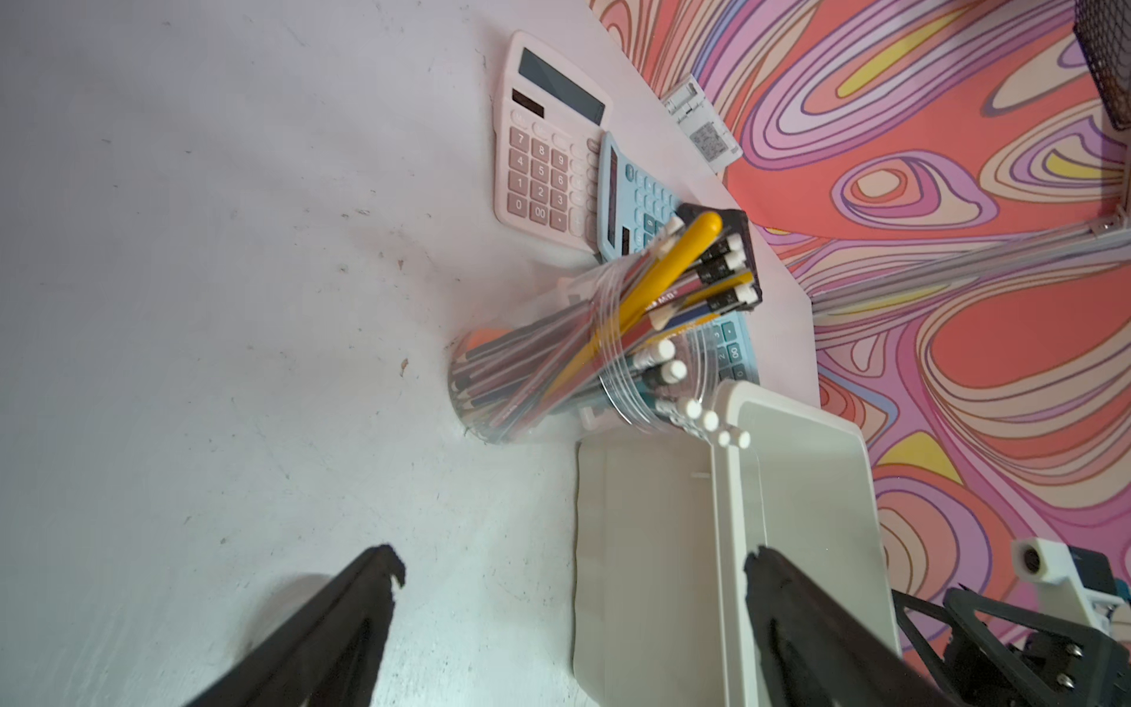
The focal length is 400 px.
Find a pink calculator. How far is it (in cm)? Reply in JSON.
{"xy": [551, 104], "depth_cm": 34.3}
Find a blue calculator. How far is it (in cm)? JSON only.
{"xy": [638, 204], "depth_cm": 41.1}
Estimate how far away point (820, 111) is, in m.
0.573
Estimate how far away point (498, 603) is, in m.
0.258
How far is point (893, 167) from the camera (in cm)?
62.8
